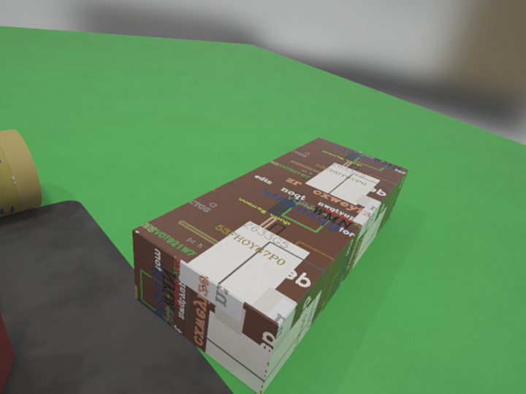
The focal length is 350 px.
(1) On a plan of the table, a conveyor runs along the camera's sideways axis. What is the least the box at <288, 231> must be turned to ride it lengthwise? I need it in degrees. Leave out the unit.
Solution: 56
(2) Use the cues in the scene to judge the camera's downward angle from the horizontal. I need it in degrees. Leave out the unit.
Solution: 30
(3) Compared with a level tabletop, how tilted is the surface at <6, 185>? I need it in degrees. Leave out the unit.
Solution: 80
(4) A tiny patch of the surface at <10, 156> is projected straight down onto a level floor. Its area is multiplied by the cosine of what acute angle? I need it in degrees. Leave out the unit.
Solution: 43
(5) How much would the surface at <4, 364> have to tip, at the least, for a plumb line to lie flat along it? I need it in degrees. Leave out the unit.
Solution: 0
